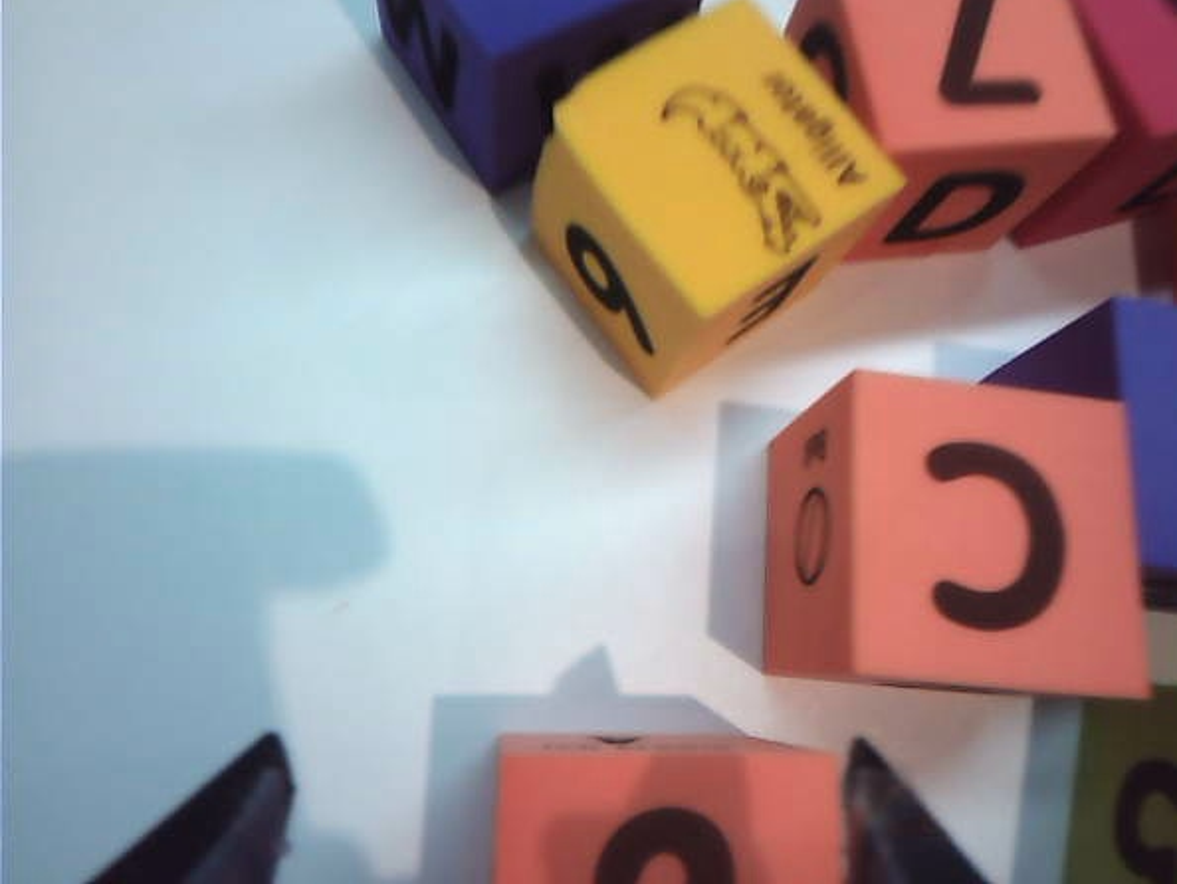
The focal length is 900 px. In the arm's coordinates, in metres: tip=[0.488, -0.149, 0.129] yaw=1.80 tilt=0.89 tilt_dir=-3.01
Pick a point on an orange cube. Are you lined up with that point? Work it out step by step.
Orange cube: at (666, 817)
Where the gripper would land, going straight down: (553, 769)
Offset right in the picture ≈ 0.016 m
Offset up in the picture ≈ -0.006 m
Picture right, in the arm's axes = (cos(yaw), sin(yaw)) = (cos(1.80), sin(1.80)) = (-0.227, 0.974)
Picture up, in the arm's axes = (-sin(yaw), cos(yaw)) = (-0.974, -0.227)
Move = offset right × picture right + offset up × picture up = 0.016 × (-0.227, 0.974) + (-0.006) × (-0.974, -0.227) = (0.002, 0.017) m
New position = tip + move = (0.488, -0.149) + (0.002, 0.017) = (0.490, -0.132) m
Distance to move = √(0.002² + 0.017²) = 0.017 m
Lined up (within 0.02 m)? 0.017 < 0.02, so yes
